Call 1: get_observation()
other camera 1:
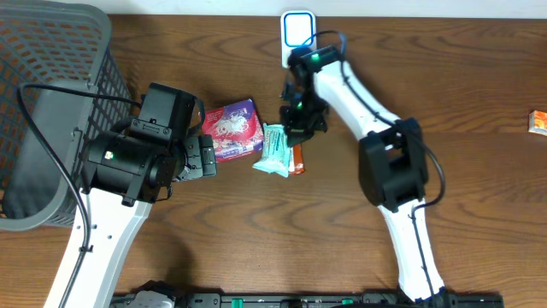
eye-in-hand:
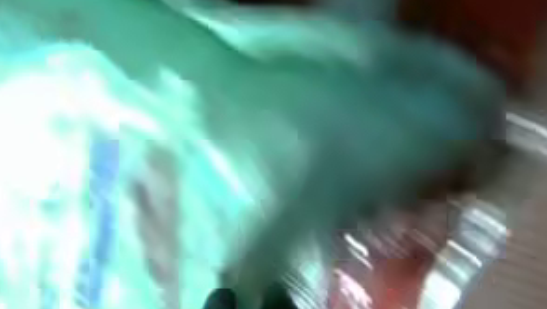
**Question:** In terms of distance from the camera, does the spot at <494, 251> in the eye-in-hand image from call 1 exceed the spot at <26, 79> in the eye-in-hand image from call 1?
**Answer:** yes

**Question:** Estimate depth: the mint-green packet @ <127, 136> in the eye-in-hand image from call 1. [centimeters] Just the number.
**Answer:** 8.1

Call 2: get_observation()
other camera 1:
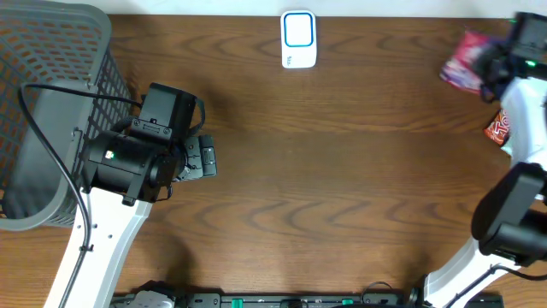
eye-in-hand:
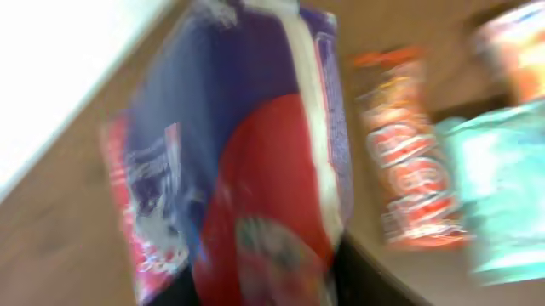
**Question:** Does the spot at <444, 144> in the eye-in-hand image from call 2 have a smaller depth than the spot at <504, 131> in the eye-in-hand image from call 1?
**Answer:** no

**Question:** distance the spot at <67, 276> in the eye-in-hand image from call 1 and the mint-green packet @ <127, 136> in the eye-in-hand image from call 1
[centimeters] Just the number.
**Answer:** 3.8

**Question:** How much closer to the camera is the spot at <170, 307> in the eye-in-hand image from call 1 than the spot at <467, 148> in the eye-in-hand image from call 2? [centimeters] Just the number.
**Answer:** 11.8

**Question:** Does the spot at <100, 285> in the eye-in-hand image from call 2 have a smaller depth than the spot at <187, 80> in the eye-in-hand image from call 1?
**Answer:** no

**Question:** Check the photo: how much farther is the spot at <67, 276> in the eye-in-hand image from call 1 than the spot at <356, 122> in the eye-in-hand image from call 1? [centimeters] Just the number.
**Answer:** 2.6

